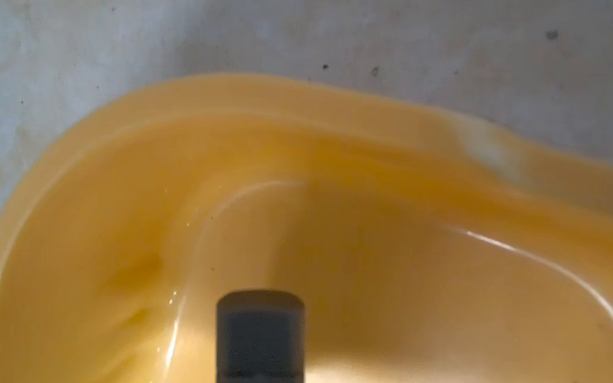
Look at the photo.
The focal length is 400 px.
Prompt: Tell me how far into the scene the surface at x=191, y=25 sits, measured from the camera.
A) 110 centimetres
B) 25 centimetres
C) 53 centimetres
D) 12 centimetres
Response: D

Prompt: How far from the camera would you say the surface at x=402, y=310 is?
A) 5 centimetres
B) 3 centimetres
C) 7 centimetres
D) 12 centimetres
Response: D

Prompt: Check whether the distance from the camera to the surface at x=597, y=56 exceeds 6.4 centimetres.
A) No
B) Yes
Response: B

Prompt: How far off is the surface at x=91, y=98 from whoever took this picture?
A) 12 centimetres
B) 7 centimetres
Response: A

